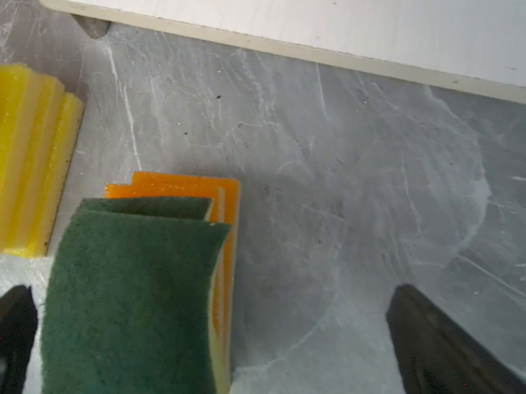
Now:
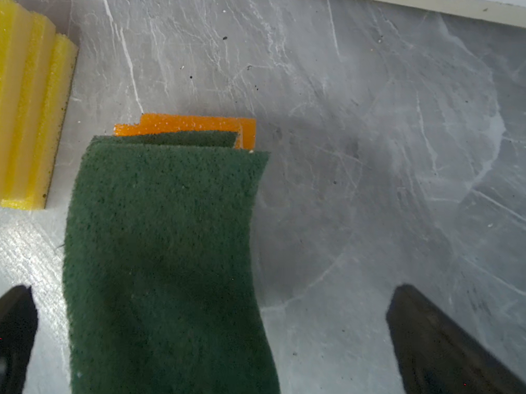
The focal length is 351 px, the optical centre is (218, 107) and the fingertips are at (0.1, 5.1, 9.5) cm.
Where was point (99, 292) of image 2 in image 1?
[70, 351]
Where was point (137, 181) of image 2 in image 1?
[111, 248]
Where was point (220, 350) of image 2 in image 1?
out of view
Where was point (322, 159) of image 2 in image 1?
[307, 217]
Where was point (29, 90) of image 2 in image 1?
[36, 146]
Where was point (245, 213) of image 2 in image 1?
[204, 283]
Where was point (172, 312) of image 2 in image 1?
[132, 375]
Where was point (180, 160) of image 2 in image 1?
[149, 230]
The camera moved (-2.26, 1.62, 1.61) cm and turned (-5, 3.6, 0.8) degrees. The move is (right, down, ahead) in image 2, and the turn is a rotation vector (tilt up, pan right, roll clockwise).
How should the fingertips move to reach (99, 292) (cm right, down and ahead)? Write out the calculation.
Match in image 1: (70, 351)
Lens distortion: small
With the camera's turn undone = (70, 351) rotated by (5, -3.6, -0.8) degrees = (56, 316)
Disparity in x = 56 - 99 = -43 px
Pixels from centre = 56 - 218 = -162 px
Depth = (focal length * move right - pixels from centre * move ahead) / disparity = (351 * (-2.26) - (-162) * 1.61) / (-43) = (-793.26 - (-260.82)) / (-43) = -532.44 / (-43) = 12.4 cm
Right of the camera: about -4.2 cm
Down from the camera: about 6.1 cm
From the fingertips = (right, down, depth) - fingertips = (-4.2, 6.1, 12.4) - (0.1, 5.1, 9.5) = (-4.3, 1.0, 2.9) cm
If I closed now, would that point be between the fingertips? no
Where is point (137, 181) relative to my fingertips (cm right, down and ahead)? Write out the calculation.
Match in image 1: (111, 248)
Lens distortion: small
With the camera's turn undone = (111, 248) rotated by (5, -3.6, -0.8) degrees = (92, 218)
Disparity in x = 92 - 137 = -45 px
Pixels from centre = 92 - 218 = -126 px
Depth = (focal length * move right - pixels from centre * move ahead) / disparity = (351 * (-2.26) - (-126) * 1.61) / (-45) = (-793.26 - (-202.86)) / (-45) = -590.4 / (-45) = 13.1 cm
Right of the camera: about -3.0 cm
Down from the camera: about 2.6 cm
From the fingertips = (right, down, depth) - fingertips = (-3.0, 2.6, 13.1) - (0.1, 5.1, 9.5) = (-3.1, -2.5, 3.6) cm
If I closed now, would that point be between the fingertips? no
